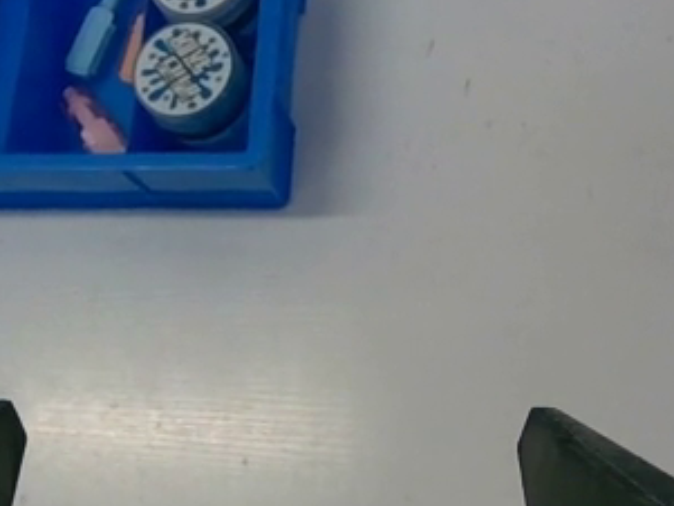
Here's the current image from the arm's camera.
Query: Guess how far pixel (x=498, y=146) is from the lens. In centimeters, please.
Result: 53.8
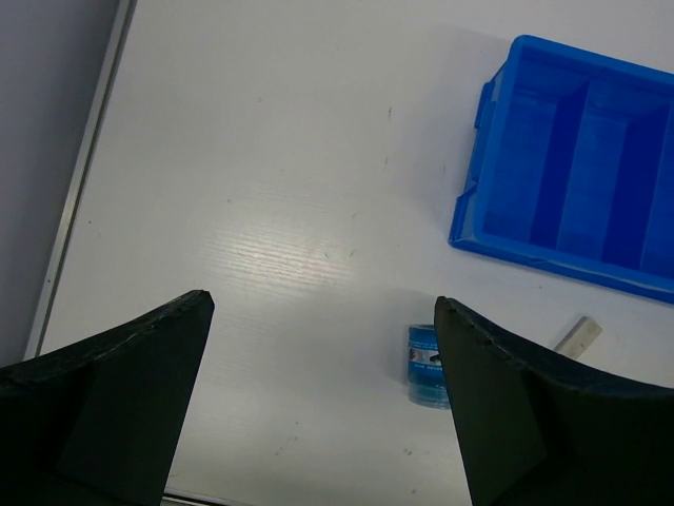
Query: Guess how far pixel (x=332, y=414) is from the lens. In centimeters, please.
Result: 42.3
